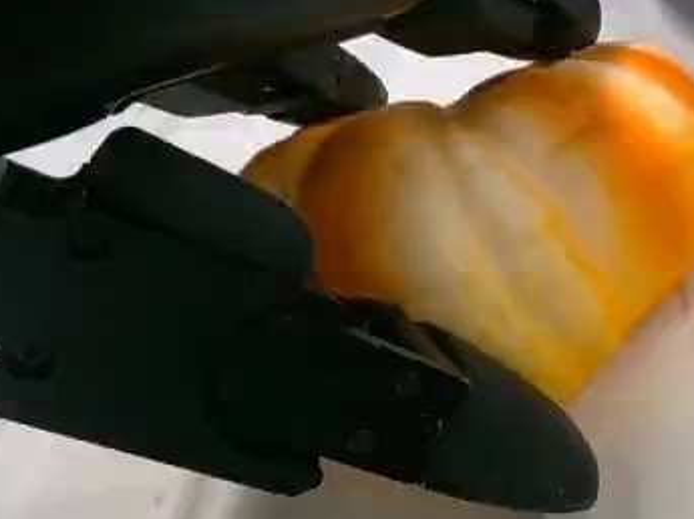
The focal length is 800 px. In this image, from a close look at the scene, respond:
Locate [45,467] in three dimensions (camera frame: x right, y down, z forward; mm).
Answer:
(-70, 49, 198)

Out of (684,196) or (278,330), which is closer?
(278,330)

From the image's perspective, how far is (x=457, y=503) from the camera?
0.136 m

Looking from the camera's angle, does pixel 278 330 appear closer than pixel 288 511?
Yes

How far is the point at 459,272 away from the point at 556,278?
1.6 cm

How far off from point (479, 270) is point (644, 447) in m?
0.041

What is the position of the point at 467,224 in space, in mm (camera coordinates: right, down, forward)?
(18, -5, 119)

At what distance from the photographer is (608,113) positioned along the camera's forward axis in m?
0.126

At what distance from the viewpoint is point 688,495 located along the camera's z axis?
0.116 m

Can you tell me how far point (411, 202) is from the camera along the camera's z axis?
0.392ft

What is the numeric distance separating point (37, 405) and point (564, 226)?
3.06 inches

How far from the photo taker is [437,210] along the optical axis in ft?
0.392

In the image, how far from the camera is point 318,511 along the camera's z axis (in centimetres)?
14.9

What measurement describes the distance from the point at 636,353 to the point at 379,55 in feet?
0.531

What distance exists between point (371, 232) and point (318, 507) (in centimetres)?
5.9

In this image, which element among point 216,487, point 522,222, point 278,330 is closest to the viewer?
point 278,330

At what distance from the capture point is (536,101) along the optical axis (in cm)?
12.7

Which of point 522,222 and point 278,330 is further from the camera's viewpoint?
point 522,222

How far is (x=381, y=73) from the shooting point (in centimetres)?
25.8

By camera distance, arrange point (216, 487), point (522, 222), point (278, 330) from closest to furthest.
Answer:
point (278, 330) < point (522, 222) < point (216, 487)

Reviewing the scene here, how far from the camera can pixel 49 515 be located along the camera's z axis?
185 millimetres

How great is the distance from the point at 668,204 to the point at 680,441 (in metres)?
0.039

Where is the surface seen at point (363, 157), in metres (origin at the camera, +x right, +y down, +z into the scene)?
(0.003, -0.016, 0.123)
